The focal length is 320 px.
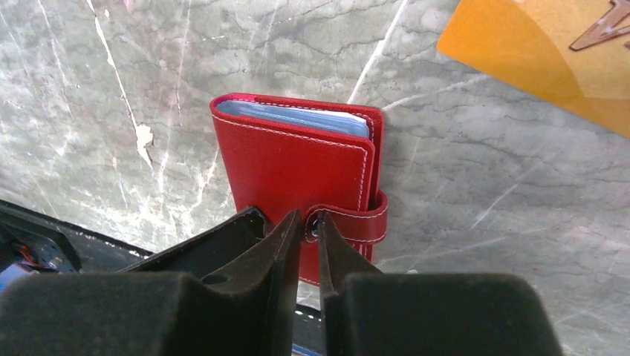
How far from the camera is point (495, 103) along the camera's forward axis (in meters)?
0.115

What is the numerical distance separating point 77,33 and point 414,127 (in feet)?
0.560

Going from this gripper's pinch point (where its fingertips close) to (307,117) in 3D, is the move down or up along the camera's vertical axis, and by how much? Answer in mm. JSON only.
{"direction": "up", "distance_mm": 43}

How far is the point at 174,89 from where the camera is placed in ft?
0.527

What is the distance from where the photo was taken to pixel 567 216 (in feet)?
0.430

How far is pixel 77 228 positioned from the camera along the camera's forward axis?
0.993 feet

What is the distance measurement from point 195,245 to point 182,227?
0.108 m

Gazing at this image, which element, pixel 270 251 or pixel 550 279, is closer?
pixel 270 251

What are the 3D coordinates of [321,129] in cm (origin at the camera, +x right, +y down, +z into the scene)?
(0.0, -1.9, 13.2)

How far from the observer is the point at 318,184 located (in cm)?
13.9

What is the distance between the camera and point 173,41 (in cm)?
14.4

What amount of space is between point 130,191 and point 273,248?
0.183 metres

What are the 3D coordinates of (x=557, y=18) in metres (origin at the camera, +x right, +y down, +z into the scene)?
(0.069, -0.046, 0.092)

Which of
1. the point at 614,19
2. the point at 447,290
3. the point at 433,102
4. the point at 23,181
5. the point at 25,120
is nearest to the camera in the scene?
the point at 447,290

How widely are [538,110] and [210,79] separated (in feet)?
0.442

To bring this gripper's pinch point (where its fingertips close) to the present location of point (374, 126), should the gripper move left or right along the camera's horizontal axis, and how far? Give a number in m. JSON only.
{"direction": "right", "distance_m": 0.027}

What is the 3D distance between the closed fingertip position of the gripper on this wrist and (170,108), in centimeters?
9.4

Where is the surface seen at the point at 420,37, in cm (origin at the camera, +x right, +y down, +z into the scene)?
(3.4, -4.8, 11.0)

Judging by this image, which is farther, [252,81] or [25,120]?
[25,120]

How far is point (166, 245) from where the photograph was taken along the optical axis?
262mm

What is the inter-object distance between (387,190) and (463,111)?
0.050 metres

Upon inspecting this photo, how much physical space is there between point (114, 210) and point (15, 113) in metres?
0.091

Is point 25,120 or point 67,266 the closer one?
point 25,120

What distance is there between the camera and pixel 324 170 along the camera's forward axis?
0.133 m

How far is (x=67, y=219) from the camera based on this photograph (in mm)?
298

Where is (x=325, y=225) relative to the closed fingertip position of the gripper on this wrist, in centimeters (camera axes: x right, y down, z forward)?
(0.8, -0.1, -2.9)

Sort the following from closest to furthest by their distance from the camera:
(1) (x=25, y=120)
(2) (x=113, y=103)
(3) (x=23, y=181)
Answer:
1. (2) (x=113, y=103)
2. (1) (x=25, y=120)
3. (3) (x=23, y=181)
